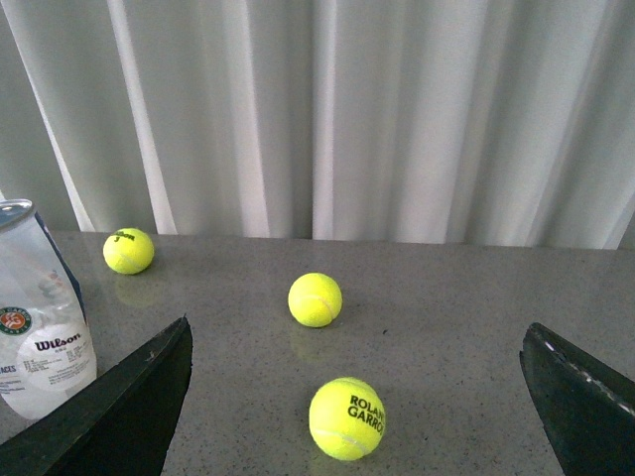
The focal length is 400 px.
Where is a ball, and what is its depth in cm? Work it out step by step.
Location: (347, 416)
Edges: (312, 436), (381, 401)
Apparent size = √((381 - 312)² + (436 - 401)²) = 77 px
Real size ≈ 6.6 cm
Depth = focal length × real size / apparent size = 400 × 6.6 / 77 = 34.3 cm
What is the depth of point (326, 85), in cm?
56.6
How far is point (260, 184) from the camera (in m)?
0.663
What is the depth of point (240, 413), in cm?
39.4
